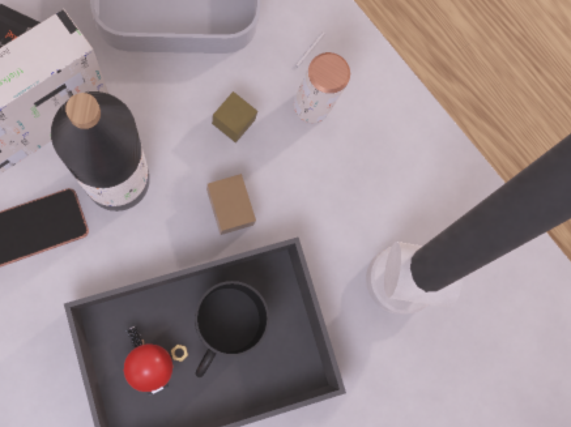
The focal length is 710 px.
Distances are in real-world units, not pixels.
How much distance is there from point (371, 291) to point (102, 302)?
35.6 cm

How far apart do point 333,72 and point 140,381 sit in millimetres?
442

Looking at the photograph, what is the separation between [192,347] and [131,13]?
47.4cm

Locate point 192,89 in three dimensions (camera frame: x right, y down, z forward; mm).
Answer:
(-130, -174, 982)

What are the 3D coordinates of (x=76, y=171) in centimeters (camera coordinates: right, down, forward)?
(-21.7, -4.3, 72.2)

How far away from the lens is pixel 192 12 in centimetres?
99.7

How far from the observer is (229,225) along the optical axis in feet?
2.997

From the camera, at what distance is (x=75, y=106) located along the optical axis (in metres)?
0.642

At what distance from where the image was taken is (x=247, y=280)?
94.5cm

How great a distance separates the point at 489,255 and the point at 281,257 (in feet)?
1.125

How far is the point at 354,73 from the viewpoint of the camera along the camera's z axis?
1016 mm

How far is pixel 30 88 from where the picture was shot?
0.766 metres

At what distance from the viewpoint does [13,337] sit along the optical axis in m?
0.896

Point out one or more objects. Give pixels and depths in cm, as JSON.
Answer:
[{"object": "mug", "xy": [230, 321], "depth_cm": 92.9}, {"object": "cube", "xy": [234, 116], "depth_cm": 93.8}, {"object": "bottle", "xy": [102, 149], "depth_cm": 69.0}]

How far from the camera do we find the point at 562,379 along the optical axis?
98.2 cm
